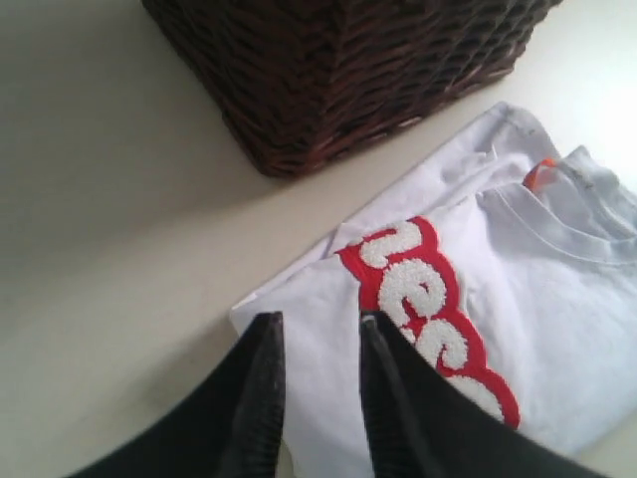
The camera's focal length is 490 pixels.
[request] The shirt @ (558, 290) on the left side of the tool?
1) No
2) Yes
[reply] 1) No
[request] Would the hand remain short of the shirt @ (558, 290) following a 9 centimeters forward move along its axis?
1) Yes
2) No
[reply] 1) Yes
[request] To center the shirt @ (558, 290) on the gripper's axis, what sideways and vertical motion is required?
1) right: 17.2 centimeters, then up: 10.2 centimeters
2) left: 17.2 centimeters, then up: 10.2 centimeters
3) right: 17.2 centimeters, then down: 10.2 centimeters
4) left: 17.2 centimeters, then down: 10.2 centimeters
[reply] 3) right: 17.2 centimeters, then down: 10.2 centimeters
